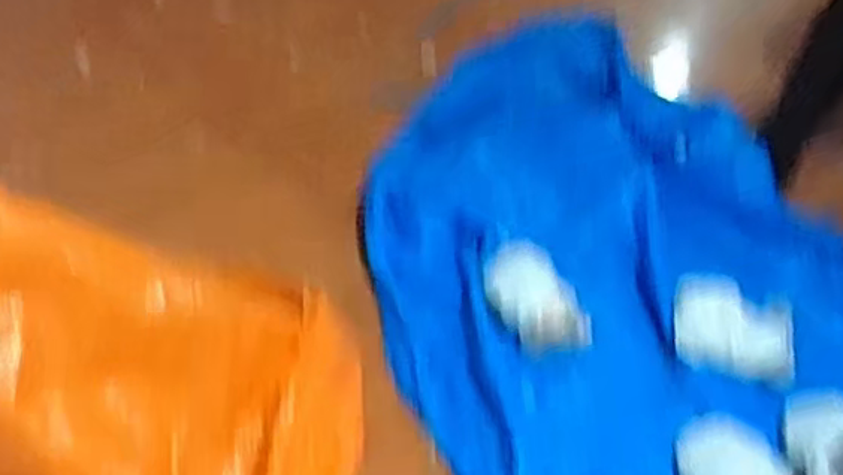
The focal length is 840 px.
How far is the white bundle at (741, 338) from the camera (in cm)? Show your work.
Opposite edges: (673, 331), (794, 331)
True size ~ 18.2 cm
Apparent size = 794 - 673 = 121 px
Distance = focal length * true size / apparent size = 840 * 18.2 / 121 = 126.3 cm
